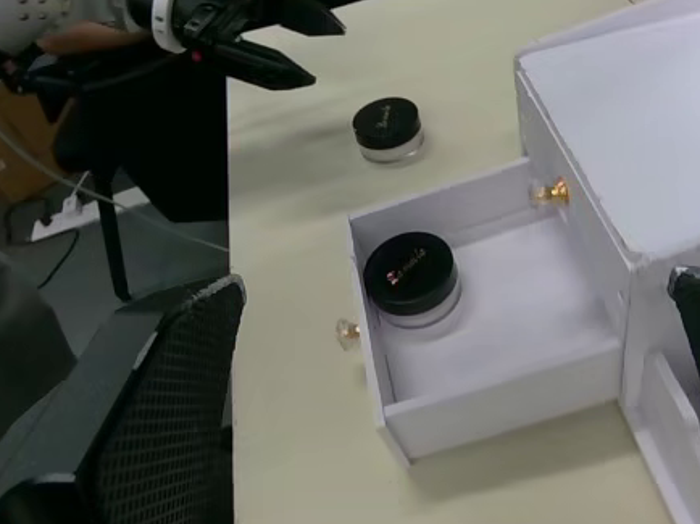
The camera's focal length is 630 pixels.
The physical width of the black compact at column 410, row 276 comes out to 5.2 cm.
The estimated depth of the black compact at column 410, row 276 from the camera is 35.9 cm.
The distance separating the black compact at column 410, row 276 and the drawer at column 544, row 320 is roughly 7.9 cm.
